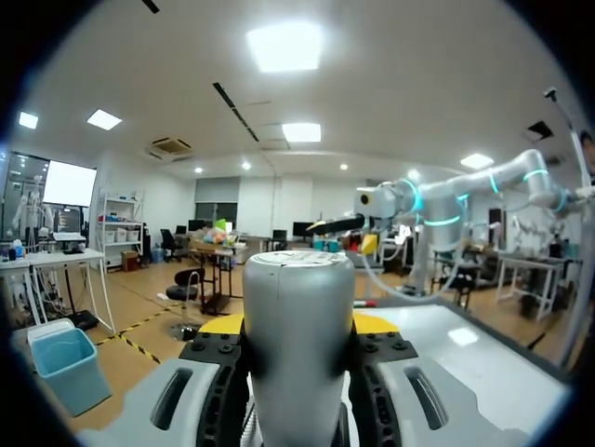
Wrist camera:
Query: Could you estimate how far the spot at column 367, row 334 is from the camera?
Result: 2.9 inches
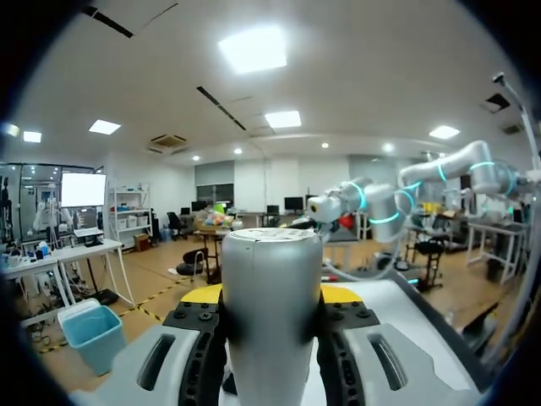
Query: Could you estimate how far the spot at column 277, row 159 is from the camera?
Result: 199.9 inches
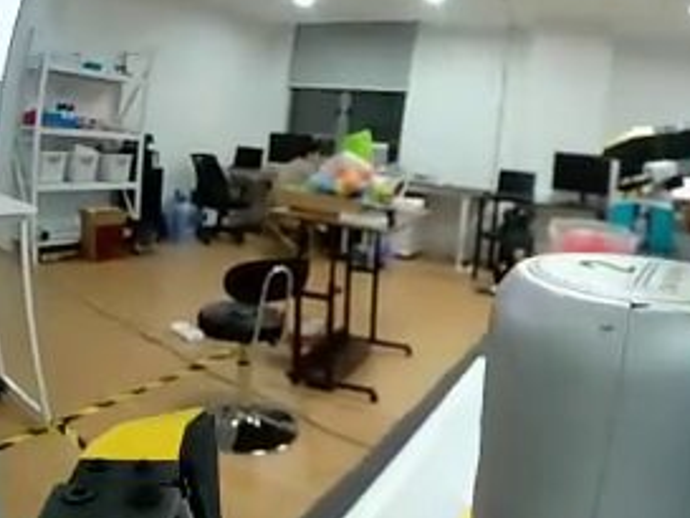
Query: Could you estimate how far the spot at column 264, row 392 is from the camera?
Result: 87.2 inches
